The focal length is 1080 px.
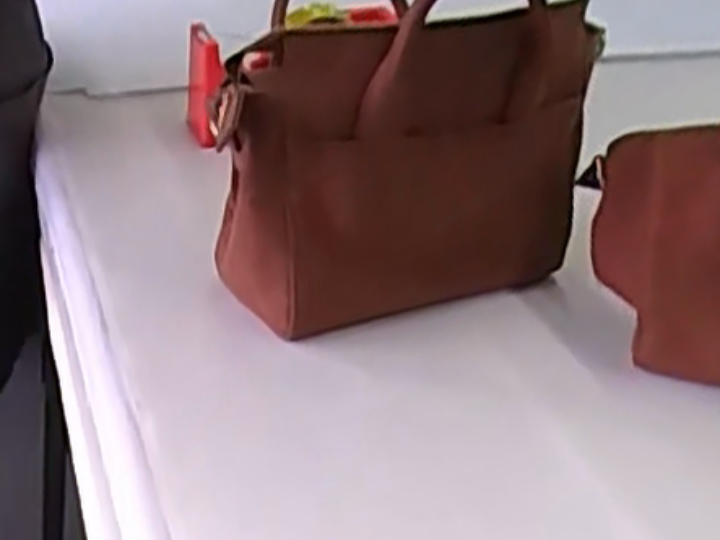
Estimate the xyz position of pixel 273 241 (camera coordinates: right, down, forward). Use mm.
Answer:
(-62, -20, 785)

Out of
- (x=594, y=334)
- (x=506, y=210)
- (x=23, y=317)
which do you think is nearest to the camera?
(x=506, y=210)

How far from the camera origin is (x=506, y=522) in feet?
2.585

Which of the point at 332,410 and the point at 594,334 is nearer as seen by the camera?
the point at 332,410

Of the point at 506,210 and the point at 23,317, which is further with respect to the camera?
the point at 23,317

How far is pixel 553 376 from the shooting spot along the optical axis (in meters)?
0.794

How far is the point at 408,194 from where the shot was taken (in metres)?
0.793

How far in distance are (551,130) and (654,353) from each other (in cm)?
18.5

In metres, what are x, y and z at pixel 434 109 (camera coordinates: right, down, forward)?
(0.047, -0.109, 0.783)

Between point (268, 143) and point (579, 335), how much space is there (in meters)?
0.328

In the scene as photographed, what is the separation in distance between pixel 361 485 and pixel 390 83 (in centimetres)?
29.1

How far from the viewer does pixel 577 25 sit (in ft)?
2.776

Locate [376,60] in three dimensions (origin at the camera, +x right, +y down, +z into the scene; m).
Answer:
(0.008, -0.140, 0.763)

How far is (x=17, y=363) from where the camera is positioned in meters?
1.318

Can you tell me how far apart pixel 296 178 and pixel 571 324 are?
292 millimetres

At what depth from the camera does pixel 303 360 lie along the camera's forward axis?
808 mm

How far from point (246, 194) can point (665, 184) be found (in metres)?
0.278

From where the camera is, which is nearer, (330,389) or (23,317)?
(330,389)

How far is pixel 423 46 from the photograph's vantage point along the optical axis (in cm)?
76.0

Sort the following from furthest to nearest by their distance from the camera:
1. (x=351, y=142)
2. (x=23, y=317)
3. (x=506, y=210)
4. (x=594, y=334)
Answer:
(x=23, y=317) → (x=594, y=334) → (x=506, y=210) → (x=351, y=142)

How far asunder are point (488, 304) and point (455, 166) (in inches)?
4.76

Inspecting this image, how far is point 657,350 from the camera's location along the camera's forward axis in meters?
0.787

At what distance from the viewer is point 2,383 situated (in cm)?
134.8
